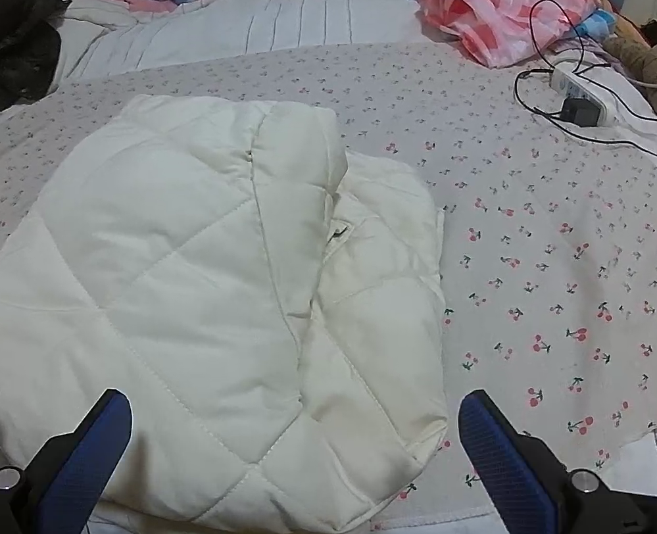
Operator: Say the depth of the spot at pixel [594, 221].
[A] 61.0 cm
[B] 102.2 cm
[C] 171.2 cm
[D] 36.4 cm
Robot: [D] 36.4 cm
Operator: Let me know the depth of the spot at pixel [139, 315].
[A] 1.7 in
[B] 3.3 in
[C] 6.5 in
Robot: [C] 6.5 in
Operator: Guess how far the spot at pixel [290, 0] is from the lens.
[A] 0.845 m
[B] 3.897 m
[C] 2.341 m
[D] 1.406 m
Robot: [A] 0.845 m
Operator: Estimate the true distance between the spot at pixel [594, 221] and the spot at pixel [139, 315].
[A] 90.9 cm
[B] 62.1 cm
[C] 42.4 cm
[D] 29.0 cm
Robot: [C] 42.4 cm
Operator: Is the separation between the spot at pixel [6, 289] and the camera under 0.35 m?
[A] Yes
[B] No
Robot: [A] Yes
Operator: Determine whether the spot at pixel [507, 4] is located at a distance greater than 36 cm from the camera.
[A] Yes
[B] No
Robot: [A] Yes
